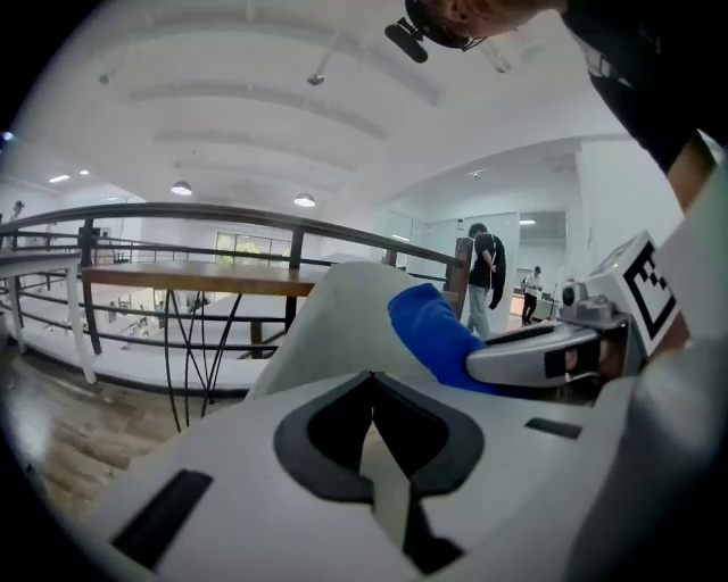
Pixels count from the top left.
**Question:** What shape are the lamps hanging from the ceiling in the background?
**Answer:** Rounded domes

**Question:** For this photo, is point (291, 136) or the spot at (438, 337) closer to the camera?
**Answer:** the spot at (438, 337)

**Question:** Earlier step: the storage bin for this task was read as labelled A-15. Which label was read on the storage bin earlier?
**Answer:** The storage bin was labelled A-15.

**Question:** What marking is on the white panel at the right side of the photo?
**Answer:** It has a thick black square outline with a blocky black pattern, like a printed marker.

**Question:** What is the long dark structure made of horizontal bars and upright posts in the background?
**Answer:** A railing

